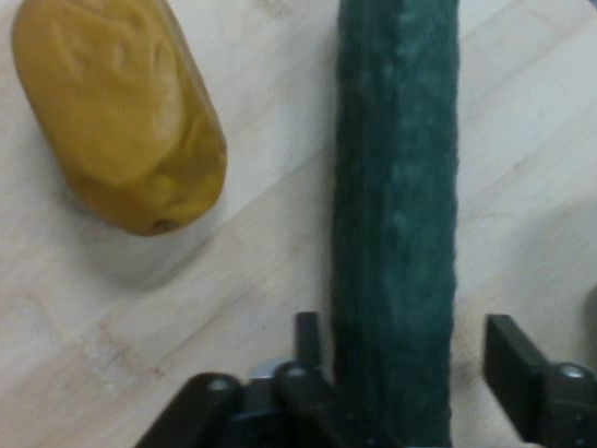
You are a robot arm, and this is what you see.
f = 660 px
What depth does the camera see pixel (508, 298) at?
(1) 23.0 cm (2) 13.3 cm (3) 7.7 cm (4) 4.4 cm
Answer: 1
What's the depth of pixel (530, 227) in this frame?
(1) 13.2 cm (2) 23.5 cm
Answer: 2
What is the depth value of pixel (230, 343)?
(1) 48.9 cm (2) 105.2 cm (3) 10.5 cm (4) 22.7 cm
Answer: 4
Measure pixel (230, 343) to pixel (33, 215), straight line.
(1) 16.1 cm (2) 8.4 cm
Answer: 2
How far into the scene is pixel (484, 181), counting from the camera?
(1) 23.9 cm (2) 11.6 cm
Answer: 1
